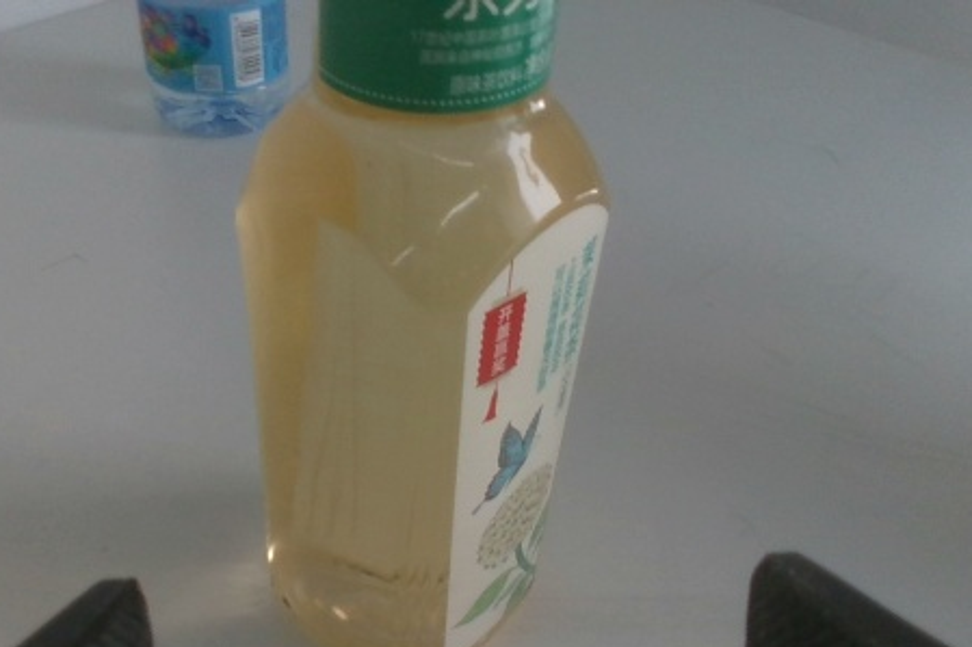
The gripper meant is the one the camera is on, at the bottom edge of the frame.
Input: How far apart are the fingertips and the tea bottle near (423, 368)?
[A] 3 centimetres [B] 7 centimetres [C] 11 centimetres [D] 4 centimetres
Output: B
